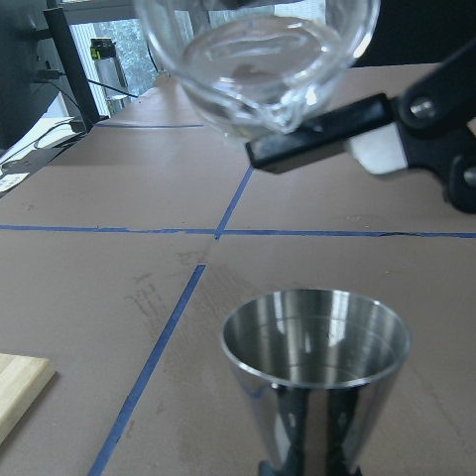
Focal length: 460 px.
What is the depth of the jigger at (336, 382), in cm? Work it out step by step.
Real span ≈ 6.2 cm
Endpoints: (239, 382), (392, 382)
Span in the image = 392 − 239 = 153 px
Depth = focal length × real span ÷ span in the image = 460 × 6.2 ÷ 153 = 18.6 cm
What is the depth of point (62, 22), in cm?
98.5
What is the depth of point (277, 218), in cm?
61.3
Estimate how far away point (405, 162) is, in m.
0.117
